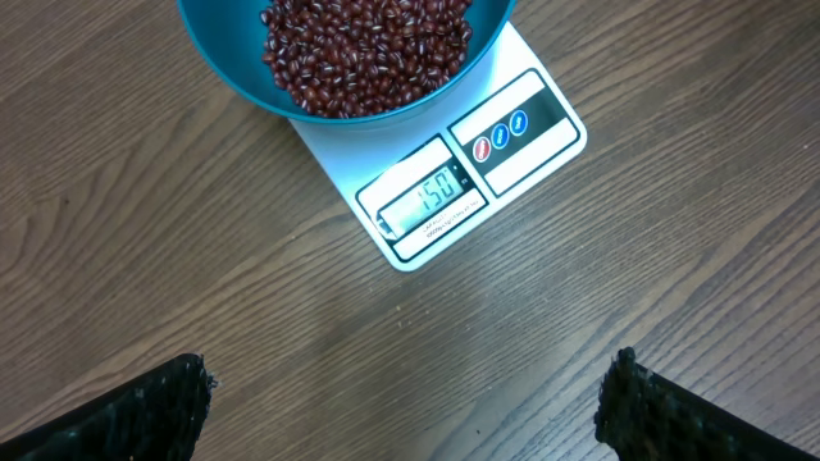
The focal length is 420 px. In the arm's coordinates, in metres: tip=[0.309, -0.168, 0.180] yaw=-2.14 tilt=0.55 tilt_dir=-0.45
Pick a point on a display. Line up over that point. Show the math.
Display: pixel (426, 199)
Going straight down, the gripper lands at: (430, 305)
Gap right in the image ≈ -0.003 m
Gap up in the image ≈ 0.069 m
Image right, in the arm's axes = (cos(yaw), sin(yaw)) = (cos(-2.14), sin(-2.14)) = (-0.539, -0.842)
Image up, in the arm's axes = (-sin(yaw), cos(yaw)) = (0.842, -0.539)
Move = gap right × image right + gap up × image up = -0.003 × (-0.539, -0.842) + 0.069 × (0.842, -0.539) = (0.060, -0.035) m
Goal = tip + move = (0.309, -0.168) + (0.060, -0.035) = (0.369, -0.203) m
Length of the move = √(0.060² + (-0.035)²) = 0.069 m
Lined up before the move (within 0.02 m)? 0.069 ≥ 0.02, so no
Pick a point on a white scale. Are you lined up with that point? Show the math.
White scale: pixel (428, 172)
Going straight down, the gripper lands at: (430, 305)
Gap right in the image ≈ -0.001 m
Gap up in the image ≈ 0.086 m
Image right, in the arm's axes = (cos(yaw), sin(yaw)) = (cos(-2.14), sin(-2.14)) = (-0.539, -0.842)
Image up, in the arm's axes = (-sin(yaw), cos(yaw)) = (0.842, -0.539)
Move = gap right × image right + gap up × image up = -0.001 × (-0.539, -0.842) + 0.086 × (0.842, -0.539) = (0.073, -0.046) m
Goal = tip + move = (0.309, -0.168) + (0.073, -0.046) = (0.382, -0.214) m
Length of the move = √(0.073² + (-0.046)²) = 0.086 m
Lined up (within 0.02 m)? 0.086 ≥ 0.02, so no
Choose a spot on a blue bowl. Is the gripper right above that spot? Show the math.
Blue bowl: pixel (226, 30)
Going straight down, the gripper lands at: (430, 305)
Gap right in the image ≈ -0.110 m
Gap up in the image ≈ 0.153 m
Image right, in the arm's axes = (cos(yaw), sin(yaw)) = (cos(-2.14), sin(-2.14)) = (-0.539, -0.842)
Image up, in the arm's axes = (-sin(yaw), cos(yaw)) = (0.842, -0.539)
Move = gap right × image right + gap up × image up = -0.110 × (-0.539, -0.842) + 0.153 × (0.842, -0.539) = (0.188, 0.010) m
Goal = tip + move = (0.309, -0.168) + (0.188, 0.010) = (0.497, -0.158) m
Length of the move = √(0.188² + 0.010²) = 0.188 m
Lined up (within 0.02 m)? 0.188 ≥ 0.02, so no
